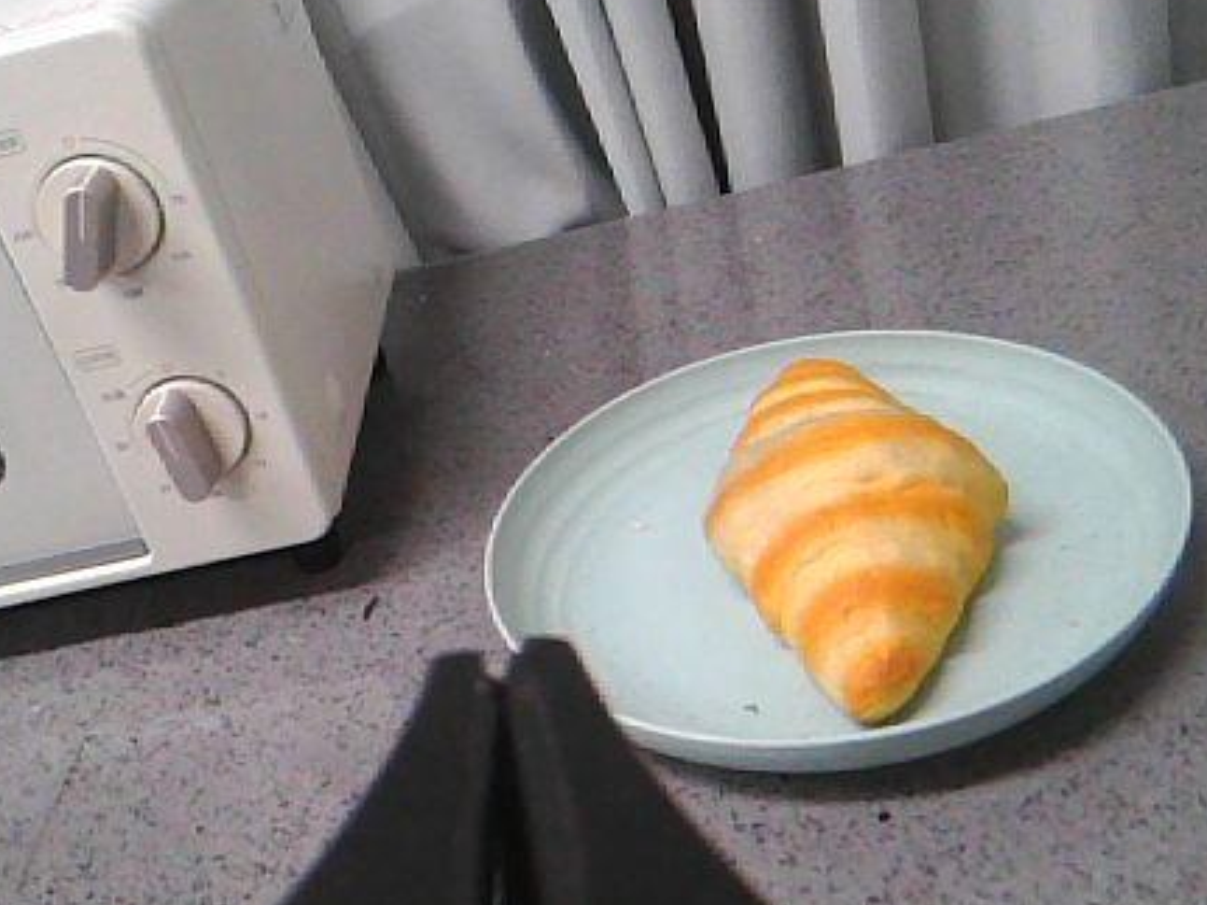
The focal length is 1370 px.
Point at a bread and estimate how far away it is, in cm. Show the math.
Pixel: (852, 516)
Edge pixels: (726, 464), (962, 610)
Span in the image = √((962 - 726)² + (610 - 464)²) = 278 px
Physical span ≈ 7.7 cm
Distance = focal length · physical span / span in the image = 1370 · 7.7 / 278 = 37.9 cm
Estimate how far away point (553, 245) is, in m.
0.690
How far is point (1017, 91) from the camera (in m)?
0.677
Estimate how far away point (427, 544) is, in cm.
47.9
